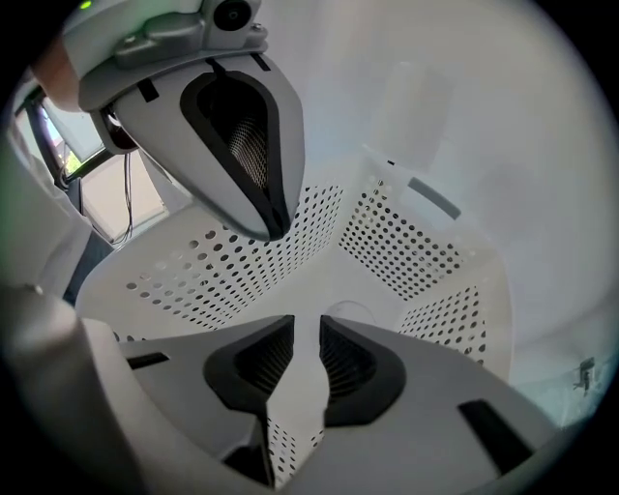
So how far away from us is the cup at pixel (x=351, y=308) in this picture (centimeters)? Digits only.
25.4
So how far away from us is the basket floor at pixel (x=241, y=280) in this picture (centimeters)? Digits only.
16.9
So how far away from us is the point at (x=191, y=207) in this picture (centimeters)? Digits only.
8.2
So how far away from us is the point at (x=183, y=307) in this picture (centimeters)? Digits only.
11.8
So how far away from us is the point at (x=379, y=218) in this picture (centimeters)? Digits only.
22.3
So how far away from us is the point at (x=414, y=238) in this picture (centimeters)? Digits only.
19.5
